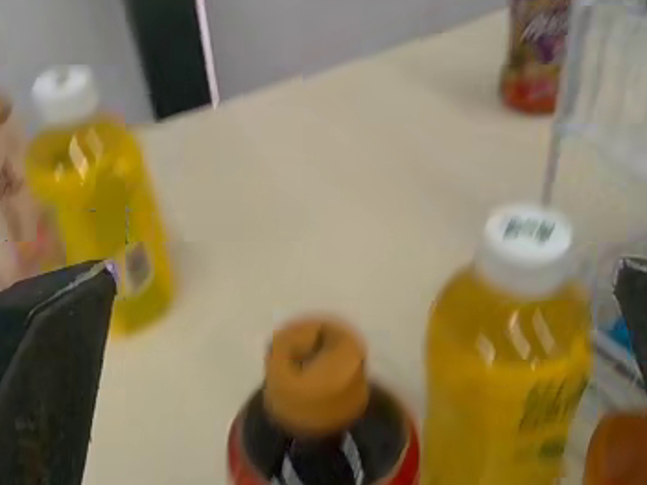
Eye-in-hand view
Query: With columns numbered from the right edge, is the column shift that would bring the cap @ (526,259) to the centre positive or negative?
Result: positive
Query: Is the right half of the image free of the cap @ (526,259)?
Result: no
